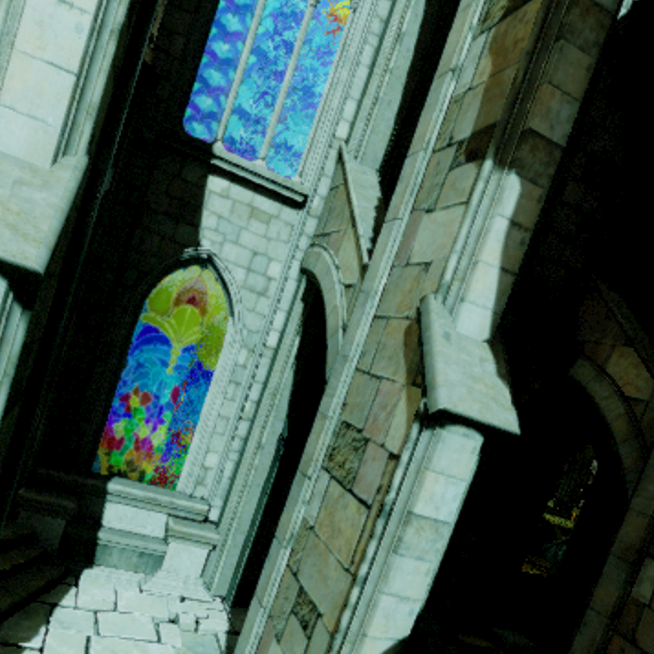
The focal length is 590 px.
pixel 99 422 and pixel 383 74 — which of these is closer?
pixel 99 422

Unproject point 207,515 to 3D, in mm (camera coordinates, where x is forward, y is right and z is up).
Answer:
(10645, -2287, -3617)

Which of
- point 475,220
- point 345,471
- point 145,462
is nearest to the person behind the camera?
point 475,220

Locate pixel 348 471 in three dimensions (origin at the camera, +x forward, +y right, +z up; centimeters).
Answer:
(651, 24, -167)

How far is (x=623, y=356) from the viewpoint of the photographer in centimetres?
1122

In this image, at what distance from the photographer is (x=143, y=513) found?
1023cm

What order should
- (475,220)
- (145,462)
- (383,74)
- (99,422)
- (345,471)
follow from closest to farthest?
(475,220), (345,471), (99,422), (383,74), (145,462)

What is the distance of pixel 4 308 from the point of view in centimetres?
416

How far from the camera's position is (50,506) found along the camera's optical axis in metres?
9.22

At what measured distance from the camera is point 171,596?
978 centimetres

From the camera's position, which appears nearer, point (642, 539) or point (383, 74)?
point (642, 539)

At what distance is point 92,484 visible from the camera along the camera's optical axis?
9.76m

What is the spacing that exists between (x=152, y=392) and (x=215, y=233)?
30.3 feet

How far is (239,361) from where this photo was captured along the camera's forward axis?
35.9 feet

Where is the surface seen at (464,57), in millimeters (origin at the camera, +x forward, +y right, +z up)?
(7517, 1573, 3072)

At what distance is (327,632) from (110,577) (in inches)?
224

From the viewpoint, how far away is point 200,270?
1865 centimetres

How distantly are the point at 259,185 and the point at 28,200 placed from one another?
6.79 metres

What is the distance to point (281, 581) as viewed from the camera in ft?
23.3

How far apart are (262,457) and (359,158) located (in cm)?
558

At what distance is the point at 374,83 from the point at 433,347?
22.9 ft

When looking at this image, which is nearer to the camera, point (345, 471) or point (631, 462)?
point (345, 471)

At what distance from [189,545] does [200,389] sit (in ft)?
21.4
